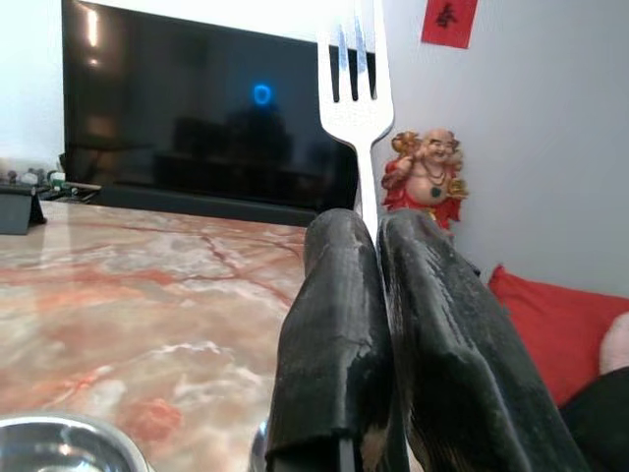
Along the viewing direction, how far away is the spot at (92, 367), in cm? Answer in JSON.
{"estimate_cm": 34.7}
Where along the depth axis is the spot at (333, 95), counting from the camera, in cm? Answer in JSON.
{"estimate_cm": 12.4}
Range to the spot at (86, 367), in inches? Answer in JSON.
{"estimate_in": 13.6}
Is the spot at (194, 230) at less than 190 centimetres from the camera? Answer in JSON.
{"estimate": true}
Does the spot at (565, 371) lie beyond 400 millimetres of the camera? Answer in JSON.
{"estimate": true}
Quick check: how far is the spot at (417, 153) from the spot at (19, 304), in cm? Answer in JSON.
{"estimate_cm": 125.4}
